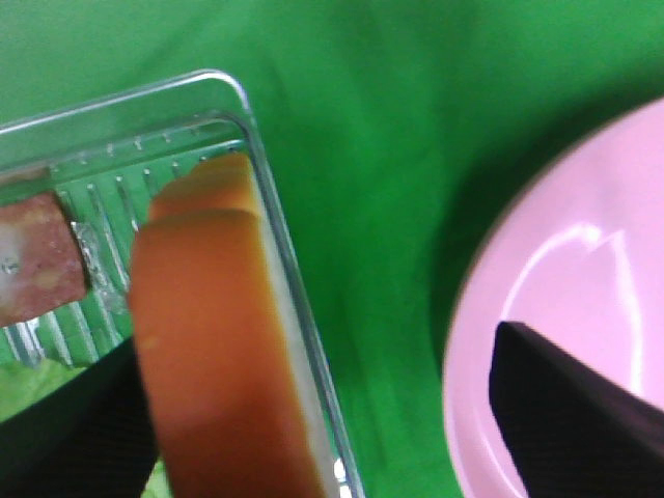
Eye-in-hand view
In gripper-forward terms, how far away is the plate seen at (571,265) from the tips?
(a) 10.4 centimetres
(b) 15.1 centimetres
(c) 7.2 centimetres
(c) 7.2 centimetres
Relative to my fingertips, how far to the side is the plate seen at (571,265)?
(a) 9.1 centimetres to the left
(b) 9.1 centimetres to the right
(b) 9.1 centimetres to the right
